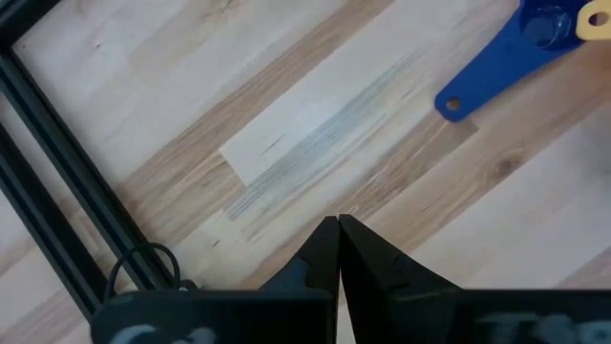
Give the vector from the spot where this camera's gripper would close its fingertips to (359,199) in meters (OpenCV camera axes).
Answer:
(0.034, 0.001, 0.156)

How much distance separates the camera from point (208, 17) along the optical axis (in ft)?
0.955

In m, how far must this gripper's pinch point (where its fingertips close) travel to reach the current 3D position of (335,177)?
0.161

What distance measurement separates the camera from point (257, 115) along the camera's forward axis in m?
0.281

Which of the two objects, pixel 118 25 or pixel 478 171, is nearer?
pixel 478 171

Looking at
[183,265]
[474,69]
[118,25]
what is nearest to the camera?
[474,69]

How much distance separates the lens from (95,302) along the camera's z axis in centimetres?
26.9

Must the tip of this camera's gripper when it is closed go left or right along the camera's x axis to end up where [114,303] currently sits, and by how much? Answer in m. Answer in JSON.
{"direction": "left", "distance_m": 0.033}

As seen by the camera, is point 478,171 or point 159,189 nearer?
point 478,171

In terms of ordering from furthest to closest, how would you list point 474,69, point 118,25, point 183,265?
point 118,25 > point 183,265 > point 474,69

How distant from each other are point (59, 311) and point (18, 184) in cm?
12.6

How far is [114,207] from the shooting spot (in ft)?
0.914

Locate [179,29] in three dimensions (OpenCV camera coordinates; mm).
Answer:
(-124, -140, 294)

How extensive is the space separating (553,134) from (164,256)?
352 mm

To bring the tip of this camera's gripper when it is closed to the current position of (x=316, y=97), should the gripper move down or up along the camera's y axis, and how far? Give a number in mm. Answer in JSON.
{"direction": "up", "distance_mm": 88}

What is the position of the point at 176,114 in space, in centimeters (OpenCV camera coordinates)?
(-12.5, -5.8, 29.0)

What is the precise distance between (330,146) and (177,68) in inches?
6.49

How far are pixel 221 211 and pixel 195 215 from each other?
2.5 centimetres

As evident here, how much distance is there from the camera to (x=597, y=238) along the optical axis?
0.794ft

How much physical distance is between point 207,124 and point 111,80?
0.111 m

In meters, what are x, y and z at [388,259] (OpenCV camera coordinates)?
(0.018, 0.019, 0.071)

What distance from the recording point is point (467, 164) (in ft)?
0.843

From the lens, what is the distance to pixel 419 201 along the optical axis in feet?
0.853

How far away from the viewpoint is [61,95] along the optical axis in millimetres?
306

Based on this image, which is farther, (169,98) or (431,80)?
(169,98)

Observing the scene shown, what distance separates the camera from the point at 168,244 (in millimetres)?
284

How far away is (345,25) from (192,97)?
6.10 inches
